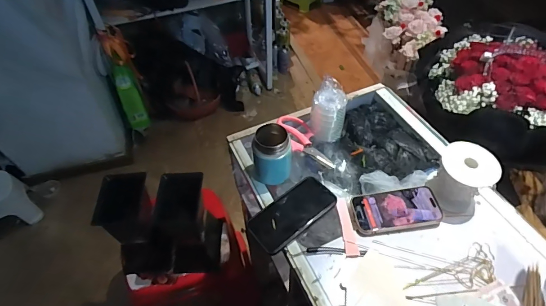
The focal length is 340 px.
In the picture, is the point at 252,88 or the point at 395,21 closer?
the point at 395,21

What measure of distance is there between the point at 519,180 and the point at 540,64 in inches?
18.48

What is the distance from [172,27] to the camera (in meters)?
1.70

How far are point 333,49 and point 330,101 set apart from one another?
181.7 cm

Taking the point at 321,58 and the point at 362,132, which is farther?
the point at 321,58

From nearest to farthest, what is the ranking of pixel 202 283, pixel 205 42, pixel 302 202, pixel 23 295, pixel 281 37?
pixel 302 202 → pixel 202 283 → pixel 23 295 → pixel 205 42 → pixel 281 37

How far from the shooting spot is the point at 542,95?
0.83 metres

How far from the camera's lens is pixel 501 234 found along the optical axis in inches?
22.58

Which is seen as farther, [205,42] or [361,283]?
[205,42]

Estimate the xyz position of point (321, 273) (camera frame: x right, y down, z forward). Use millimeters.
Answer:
(77, 190, 540)

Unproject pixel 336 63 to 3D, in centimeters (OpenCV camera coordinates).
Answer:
(42.0, -59.4, 226.0)

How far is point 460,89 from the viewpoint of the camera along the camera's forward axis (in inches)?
35.95

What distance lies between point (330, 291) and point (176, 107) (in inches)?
55.08

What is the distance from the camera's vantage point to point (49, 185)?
1.48m

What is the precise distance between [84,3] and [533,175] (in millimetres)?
1725

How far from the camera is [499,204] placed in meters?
0.60

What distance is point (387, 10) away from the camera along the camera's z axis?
1.33 metres

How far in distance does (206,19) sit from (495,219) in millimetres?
1654

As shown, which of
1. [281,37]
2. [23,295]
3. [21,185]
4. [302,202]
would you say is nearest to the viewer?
[302,202]

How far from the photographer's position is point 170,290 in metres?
0.86

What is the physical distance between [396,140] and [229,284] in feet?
1.83

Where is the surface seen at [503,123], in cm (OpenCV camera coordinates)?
(57.5, -7.3, 85.5)

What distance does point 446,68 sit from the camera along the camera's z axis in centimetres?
99.7
